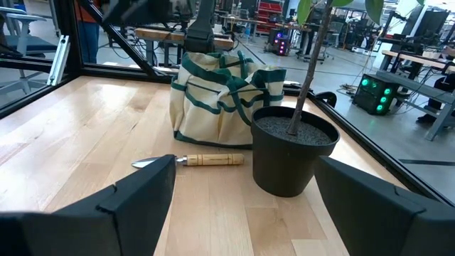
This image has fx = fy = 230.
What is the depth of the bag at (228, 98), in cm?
37.8
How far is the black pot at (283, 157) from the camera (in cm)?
29.2
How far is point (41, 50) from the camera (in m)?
2.004
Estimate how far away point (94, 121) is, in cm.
44.1
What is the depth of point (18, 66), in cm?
64.0
